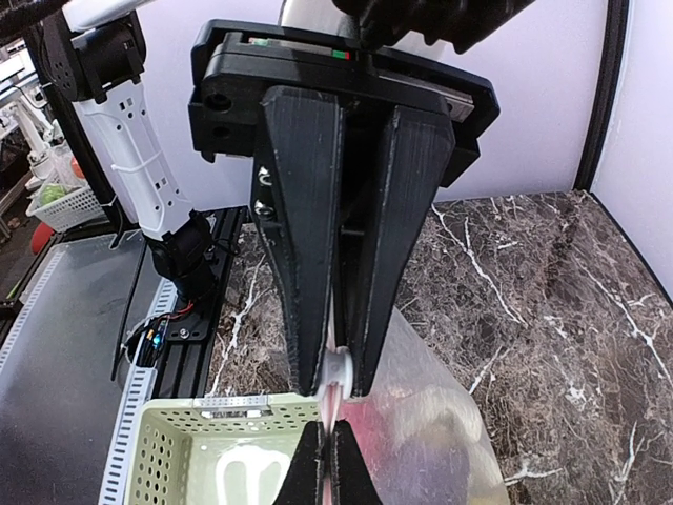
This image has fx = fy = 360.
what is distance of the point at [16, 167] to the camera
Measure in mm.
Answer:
2606
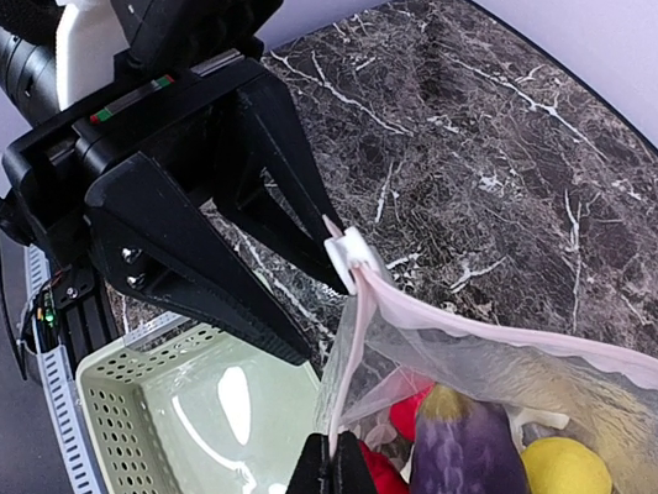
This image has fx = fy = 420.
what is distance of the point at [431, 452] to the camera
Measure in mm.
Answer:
180
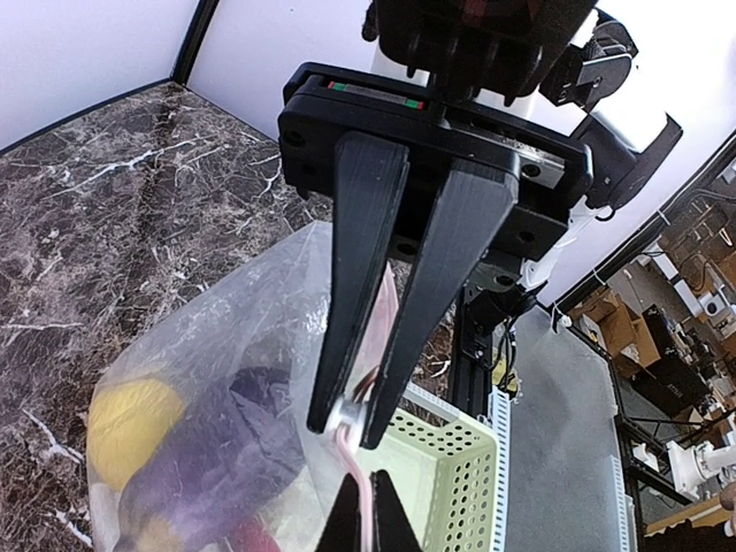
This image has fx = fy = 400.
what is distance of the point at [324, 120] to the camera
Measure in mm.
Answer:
103
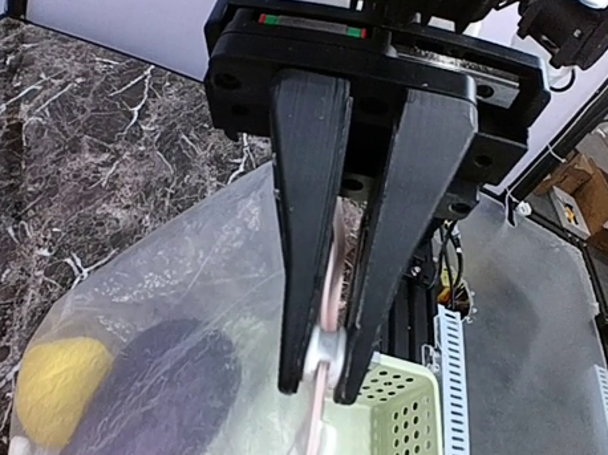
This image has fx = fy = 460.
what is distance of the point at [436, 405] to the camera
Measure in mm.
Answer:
383
